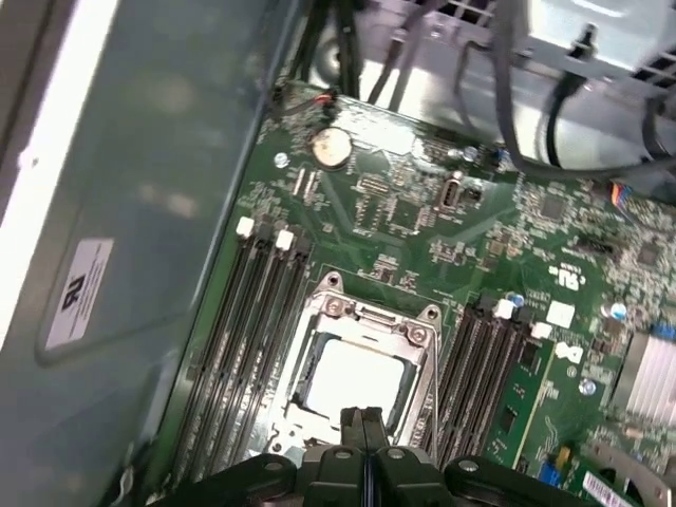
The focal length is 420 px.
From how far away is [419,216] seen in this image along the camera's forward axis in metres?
0.225

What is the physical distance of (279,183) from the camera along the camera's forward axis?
0.736 ft

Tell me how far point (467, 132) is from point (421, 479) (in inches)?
7.67

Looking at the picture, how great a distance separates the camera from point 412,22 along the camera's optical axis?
0.771 ft

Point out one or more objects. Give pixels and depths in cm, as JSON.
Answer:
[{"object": "cpu", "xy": [354, 378], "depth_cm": 21.6}]

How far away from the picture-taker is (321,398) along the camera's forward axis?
0.711ft

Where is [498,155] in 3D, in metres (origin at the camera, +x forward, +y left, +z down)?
(0.224, -0.087, -0.056)

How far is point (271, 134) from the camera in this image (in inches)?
8.83

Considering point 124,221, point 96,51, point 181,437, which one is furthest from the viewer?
point 181,437

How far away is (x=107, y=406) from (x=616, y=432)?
25.1 cm

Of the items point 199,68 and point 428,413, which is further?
point 428,413

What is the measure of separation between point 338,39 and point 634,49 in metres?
0.147

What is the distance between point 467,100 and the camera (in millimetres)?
239

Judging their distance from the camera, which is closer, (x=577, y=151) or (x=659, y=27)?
(x=659, y=27)

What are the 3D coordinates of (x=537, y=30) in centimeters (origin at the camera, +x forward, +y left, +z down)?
(14.3, -6.9, -7.9)

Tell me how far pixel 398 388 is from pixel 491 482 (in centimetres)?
12.0

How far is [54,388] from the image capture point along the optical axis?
0.117 meters

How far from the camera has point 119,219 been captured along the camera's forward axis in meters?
0.121
